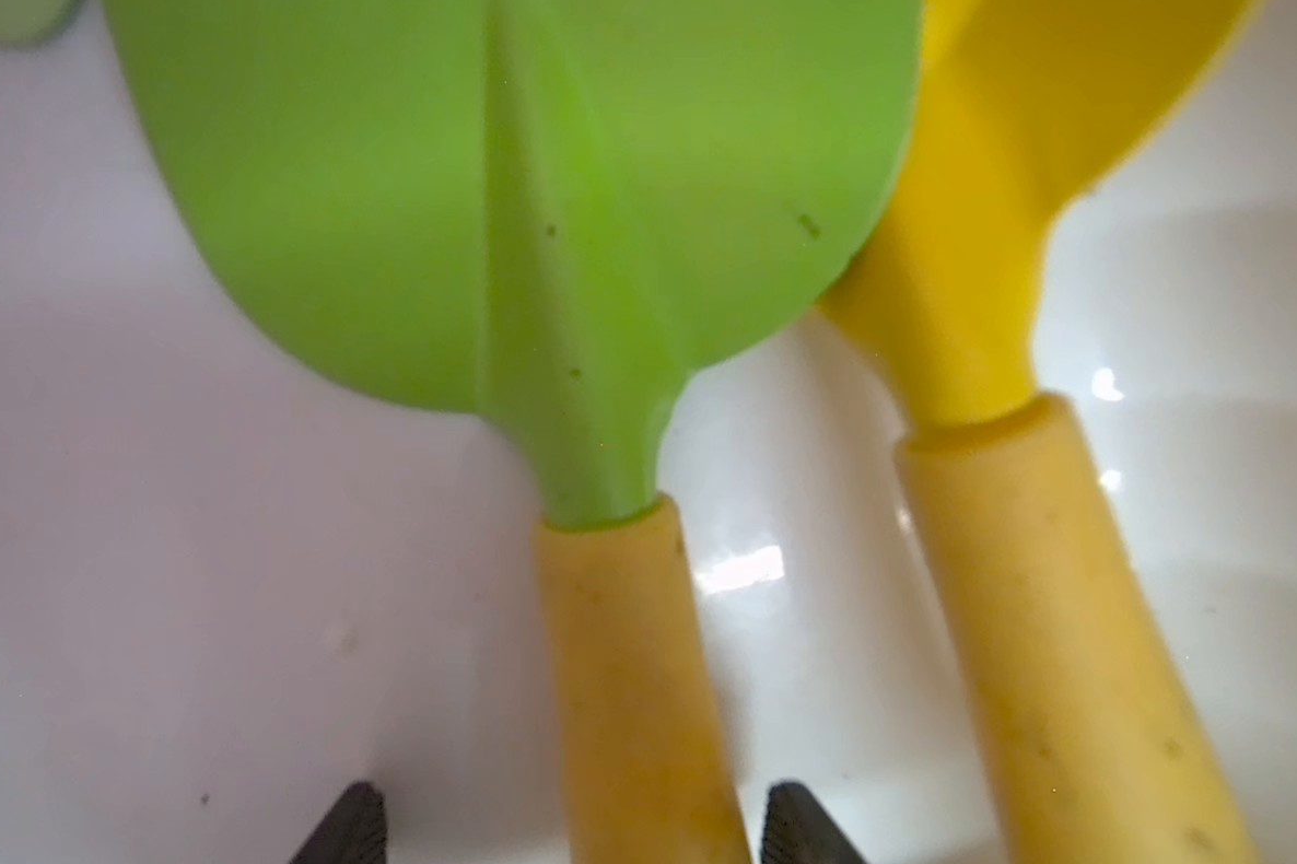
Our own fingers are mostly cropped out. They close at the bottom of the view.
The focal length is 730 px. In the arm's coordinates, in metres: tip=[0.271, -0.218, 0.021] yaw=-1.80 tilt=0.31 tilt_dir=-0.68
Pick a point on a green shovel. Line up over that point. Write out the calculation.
Green shovel: at (520, 147)
Going straight down, the gripper lands at: (571, 831)
Error right in the image ≈ -0.007 m
Error up in the image ≈ 0.077 m
Image right, in the arm's axes = (cos(yaw), sin(yaw)) = (cos(-1.80), sin(-1.80)) = (-0.227, -0.974)
Image up, in the arm's axes = (-sin(yaw), cos(yaw)) = (0.974, -0.227)
Move = error right * image right + error up * image up = -0.007 * (-0.227, -0.974) + 0.077 * (0.974, -0.227) = (0.077, -0.011) m
Goal = tip + move = (0.271, -0.218) + (0.077, -0.011) = (0.348, -0.229) m
Length of the move = sqrt(0.077^2 + (-0.011)^2) = 0.078 m
Lined up before moving (within 0.02 m)? 0.078 >= 0.02, so no
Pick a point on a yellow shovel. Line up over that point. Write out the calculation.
Yellow shovel: at (1109, 680)
Going straight down, the gripper lands at: (571, 831)
Error right in the image ≈ 0.045 m
Error up in the image ≈ 0.033 m
Image right, in the arm's axes = (cos(yaw), sin(yaw)) = (cos(-1.80), sin(-1.80)) = (-0.227, -0.974)
Image up, in the arm's axes = (-sin(yaw), cos(yaw)) = (0.974, -0.227)
Move = error right * image right + error up * image up = 0.045 * (-0.227, -0.974) + 0.033 * (0.974, -0.227) = (0.022, -0.051) m
Goal = tip + move = (0.271, -0.218) + (0.022, -0.051) = (0.293, -0.269) m
Length of the move = sqrt(0.022^2 + (-0.051)^2) = 0.056 m
Lined up before moving (within 0.02 m)? 0.056 >= 0.02, so no
